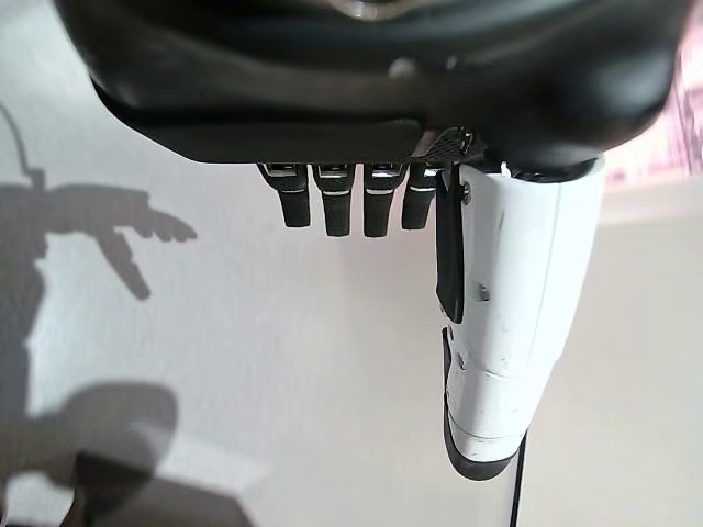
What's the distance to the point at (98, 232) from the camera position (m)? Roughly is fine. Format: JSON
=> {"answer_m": 0.41}
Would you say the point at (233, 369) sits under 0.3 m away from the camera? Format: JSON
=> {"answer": false}
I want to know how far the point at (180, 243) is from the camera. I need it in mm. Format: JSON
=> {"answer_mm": 469}
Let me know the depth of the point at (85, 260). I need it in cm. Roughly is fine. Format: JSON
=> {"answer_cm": 40}
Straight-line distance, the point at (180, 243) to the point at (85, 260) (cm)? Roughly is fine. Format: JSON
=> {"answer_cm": 10}
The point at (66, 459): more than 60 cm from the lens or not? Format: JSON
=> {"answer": false}
